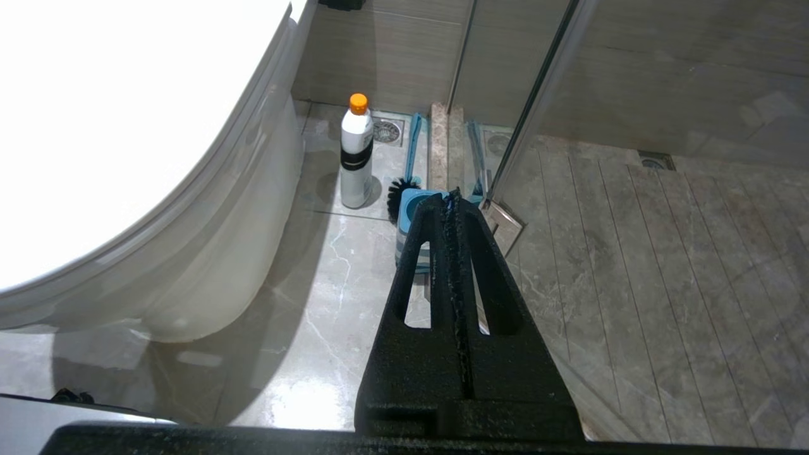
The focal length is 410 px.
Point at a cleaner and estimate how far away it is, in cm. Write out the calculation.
Location: (355, 158)
Endpoints: (340, 150), (372, 151)
Size in the image = √((372 − 340)² + (151 − 150)²) = 32 px
Physical size ≈ 6.3 cm
Distance = focal length × physical size / size in the image = 410 × 6.3 / 32 = 80.7 cm
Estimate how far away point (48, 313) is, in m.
0.362
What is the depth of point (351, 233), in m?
0.879
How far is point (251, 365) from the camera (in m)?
0.701
